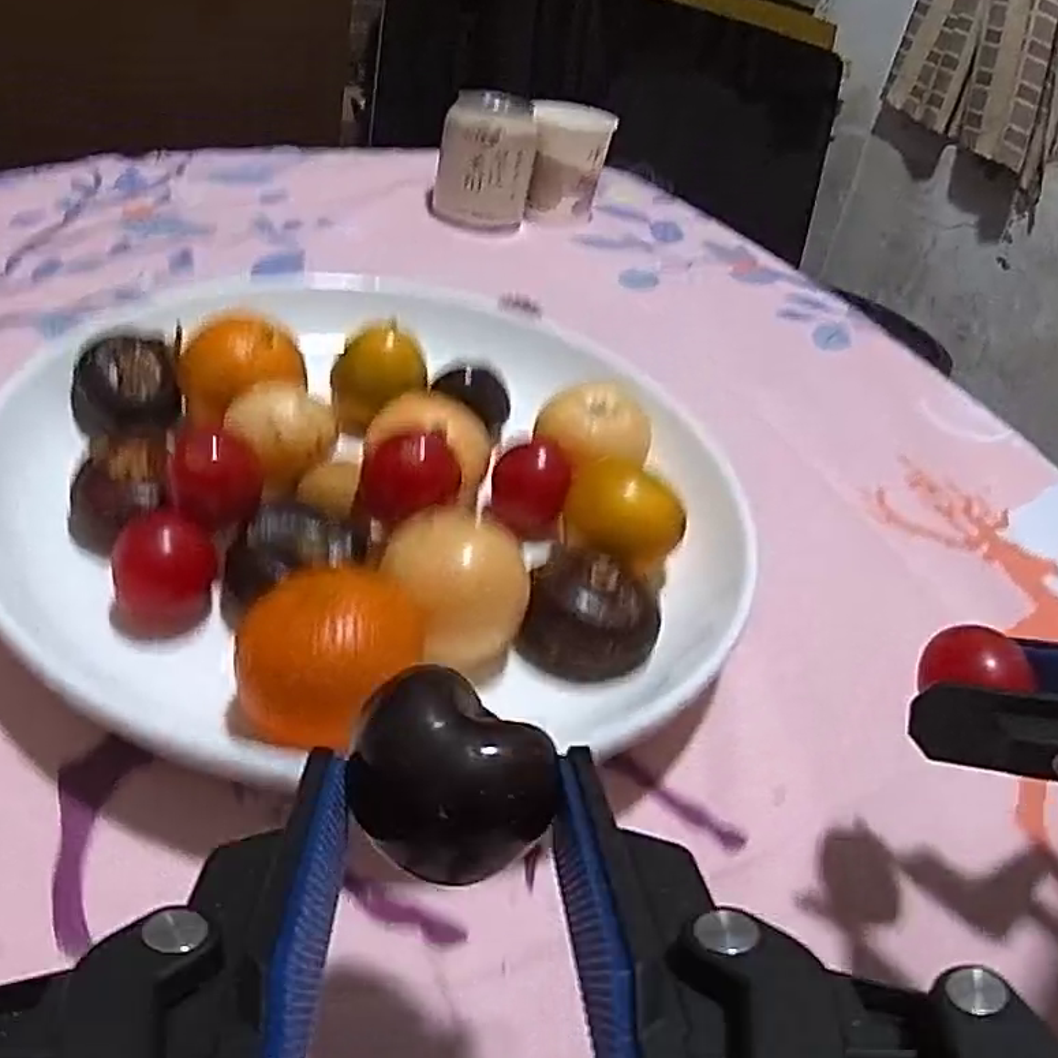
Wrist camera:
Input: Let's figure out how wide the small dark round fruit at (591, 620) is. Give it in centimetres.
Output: Around 3.8 cm across.
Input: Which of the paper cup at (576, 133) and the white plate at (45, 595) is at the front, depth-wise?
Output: The white plate sits closer.
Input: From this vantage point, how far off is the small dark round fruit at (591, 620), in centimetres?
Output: It's roughly 22.8 cm from the lens.
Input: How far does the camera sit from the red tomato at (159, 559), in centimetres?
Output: Depth: 21.5 cm.
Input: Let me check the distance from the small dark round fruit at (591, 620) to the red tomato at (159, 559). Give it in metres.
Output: My estimate is 0.118 m.
